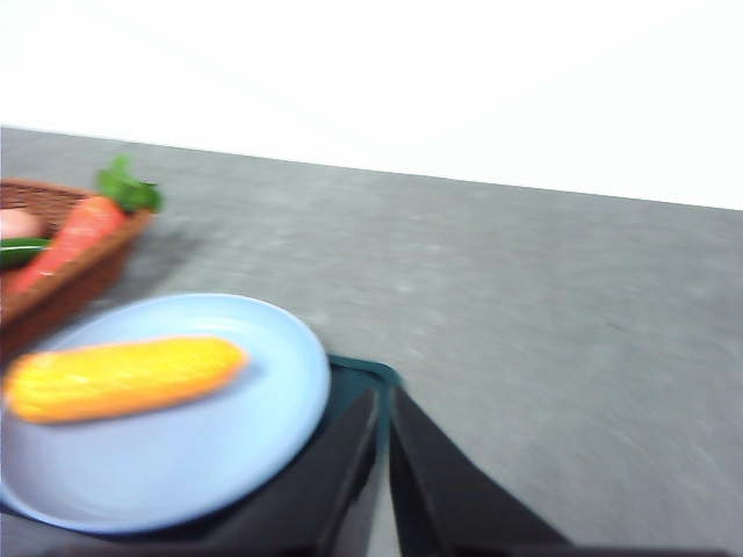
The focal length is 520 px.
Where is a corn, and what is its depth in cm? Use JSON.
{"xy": [123, 377], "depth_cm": 31.6}
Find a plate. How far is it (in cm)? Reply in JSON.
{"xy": [221, 465], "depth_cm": 30.8}
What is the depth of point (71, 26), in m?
0.692
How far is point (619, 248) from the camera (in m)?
0.552
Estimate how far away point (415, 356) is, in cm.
40.3
